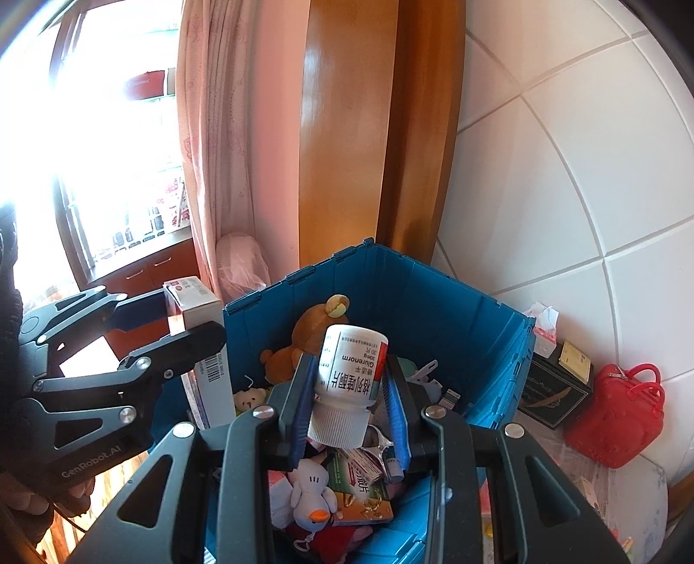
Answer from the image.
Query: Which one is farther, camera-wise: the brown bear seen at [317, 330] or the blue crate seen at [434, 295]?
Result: The blue crate is further.
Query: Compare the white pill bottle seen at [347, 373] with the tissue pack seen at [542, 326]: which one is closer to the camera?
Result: That would be the white pill bottle.
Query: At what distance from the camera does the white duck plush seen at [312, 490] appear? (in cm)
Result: It's 27.9 cm away.
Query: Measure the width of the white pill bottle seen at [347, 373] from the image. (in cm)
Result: Best guess: 2.5 cm.
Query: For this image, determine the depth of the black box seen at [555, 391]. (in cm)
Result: 46.6 cm, roughly.
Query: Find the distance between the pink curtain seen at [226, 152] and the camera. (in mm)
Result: Close to 1044 mm.
